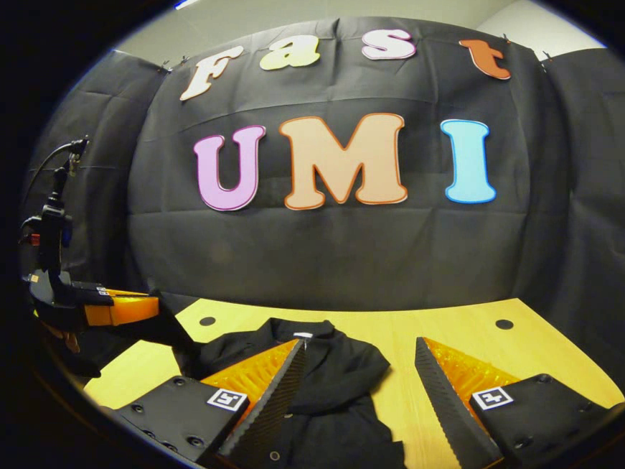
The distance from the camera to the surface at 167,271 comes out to 82.6 centimetres.
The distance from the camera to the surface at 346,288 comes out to 69.7 centimetres.
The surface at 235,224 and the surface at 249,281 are 21.8 centimetres apart.
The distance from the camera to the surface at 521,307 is 48.5 centimetres.
